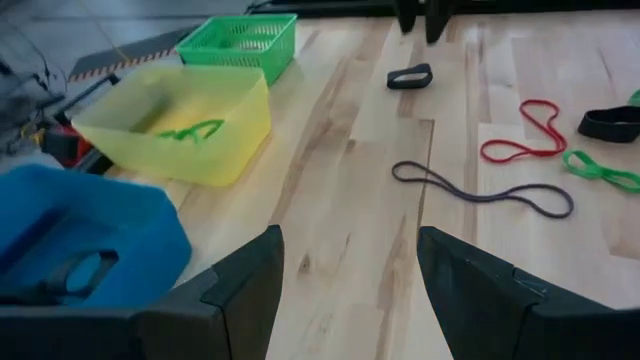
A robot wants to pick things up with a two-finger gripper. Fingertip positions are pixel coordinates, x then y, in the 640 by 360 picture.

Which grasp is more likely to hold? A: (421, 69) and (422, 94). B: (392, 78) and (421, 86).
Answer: A

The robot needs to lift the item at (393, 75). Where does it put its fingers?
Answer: [[372, 84], [444, 75]]

